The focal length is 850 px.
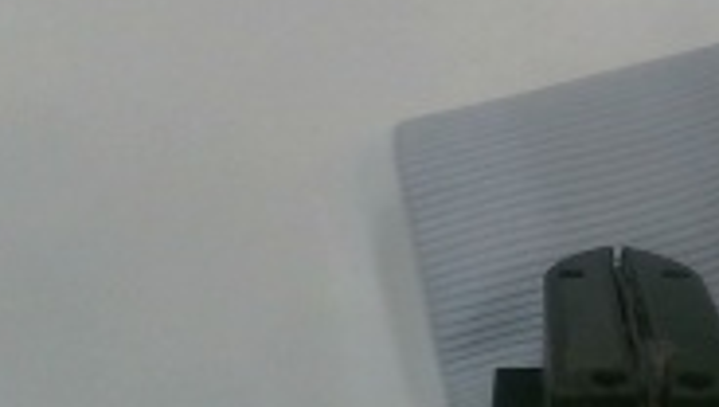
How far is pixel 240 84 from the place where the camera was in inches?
6.08

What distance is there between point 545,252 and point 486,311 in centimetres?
1.1

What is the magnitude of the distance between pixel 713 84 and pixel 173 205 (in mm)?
86

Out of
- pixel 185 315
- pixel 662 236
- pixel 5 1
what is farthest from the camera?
pixel 5 1

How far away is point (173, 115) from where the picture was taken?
6.08 inches

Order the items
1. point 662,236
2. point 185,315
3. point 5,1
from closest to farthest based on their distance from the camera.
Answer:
point 662,236, point 185,315, point 5,1

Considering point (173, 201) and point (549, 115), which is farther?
point (173, 201)

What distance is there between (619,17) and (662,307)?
0.073m

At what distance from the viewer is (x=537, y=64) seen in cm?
14.1

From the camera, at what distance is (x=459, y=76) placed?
144 mm

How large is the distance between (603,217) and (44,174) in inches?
3.78

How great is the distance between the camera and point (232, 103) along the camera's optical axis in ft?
0.501

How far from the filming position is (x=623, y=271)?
9.2cm

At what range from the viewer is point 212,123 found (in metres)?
0.151

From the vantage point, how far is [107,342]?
0.136 metres

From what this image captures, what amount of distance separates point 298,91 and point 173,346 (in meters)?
0.047

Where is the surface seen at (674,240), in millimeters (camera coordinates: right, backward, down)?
(39, -101, 4)

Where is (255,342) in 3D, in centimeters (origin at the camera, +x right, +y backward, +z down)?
(-1.5, -13.0, 2.1)

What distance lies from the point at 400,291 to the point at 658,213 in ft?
0.131

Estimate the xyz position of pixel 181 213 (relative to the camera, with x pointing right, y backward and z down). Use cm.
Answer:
(-2.7, -14.4, 0.2)

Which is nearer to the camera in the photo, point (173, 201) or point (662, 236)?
point (662, 236)

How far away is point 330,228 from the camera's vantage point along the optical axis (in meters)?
0.136

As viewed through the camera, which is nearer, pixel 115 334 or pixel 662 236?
pixel 662 236
